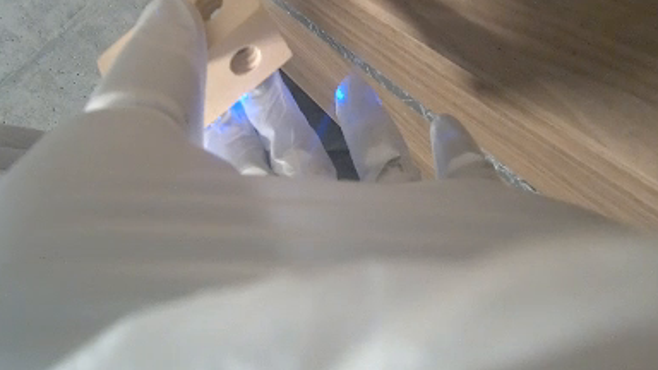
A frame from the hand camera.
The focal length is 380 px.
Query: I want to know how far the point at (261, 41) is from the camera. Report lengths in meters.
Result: about 0.142 meters
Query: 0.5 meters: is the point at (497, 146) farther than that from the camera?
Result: no
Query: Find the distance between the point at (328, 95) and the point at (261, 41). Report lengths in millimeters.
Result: about 389 millimeters
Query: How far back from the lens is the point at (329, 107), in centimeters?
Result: about 58.1 centimeters
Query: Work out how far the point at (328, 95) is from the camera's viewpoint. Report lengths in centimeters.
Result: about 52.5 centimeters
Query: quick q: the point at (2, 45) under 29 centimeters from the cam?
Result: no
